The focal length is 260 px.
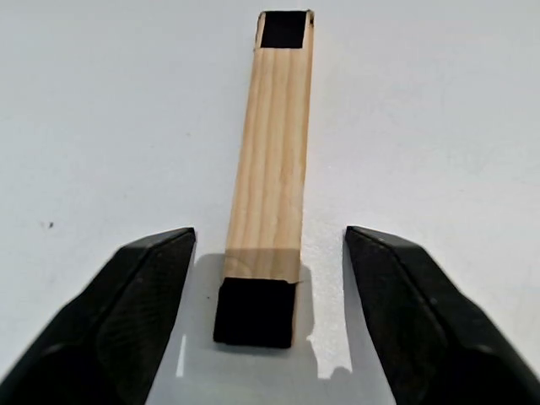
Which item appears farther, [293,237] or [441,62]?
[441,62]

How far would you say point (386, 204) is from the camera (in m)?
0.105

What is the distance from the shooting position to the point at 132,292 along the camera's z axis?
6.1 cm

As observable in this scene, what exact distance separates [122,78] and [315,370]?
158 millimetres

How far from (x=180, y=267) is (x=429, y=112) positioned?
0.409 feet

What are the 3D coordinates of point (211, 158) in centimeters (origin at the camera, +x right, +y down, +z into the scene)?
(-2.6, -2.7, 11.6)

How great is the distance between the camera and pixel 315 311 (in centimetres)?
9.5

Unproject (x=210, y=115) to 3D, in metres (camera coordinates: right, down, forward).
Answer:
(-0.028, -0.049, 0.121)

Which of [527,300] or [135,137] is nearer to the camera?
[527,300]

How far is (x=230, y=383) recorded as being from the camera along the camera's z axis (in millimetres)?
88

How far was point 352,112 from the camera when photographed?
118 millimetres

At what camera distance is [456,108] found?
0.116 metres

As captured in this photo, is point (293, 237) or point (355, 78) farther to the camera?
point (355, 78)

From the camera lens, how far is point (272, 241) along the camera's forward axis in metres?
0.089

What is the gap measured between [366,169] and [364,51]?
0.063 meters

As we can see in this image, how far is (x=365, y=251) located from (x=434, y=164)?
5.6 centimetres

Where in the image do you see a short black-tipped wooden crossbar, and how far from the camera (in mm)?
[270,143], 100 mm

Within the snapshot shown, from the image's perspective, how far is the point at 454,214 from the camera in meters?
0.103
